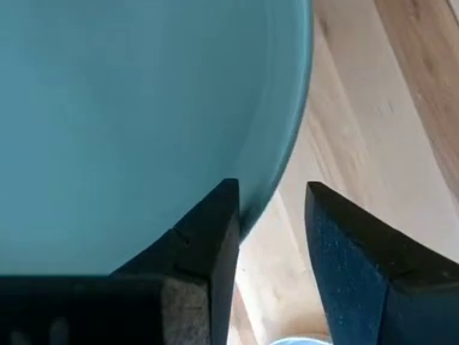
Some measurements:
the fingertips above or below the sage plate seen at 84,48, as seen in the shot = below
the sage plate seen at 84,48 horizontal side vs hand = left
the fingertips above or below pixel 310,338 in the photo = above
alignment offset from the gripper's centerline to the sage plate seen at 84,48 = 0.069 m left, then 0.035 m up
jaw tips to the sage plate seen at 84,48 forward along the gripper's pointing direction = 0.050 m
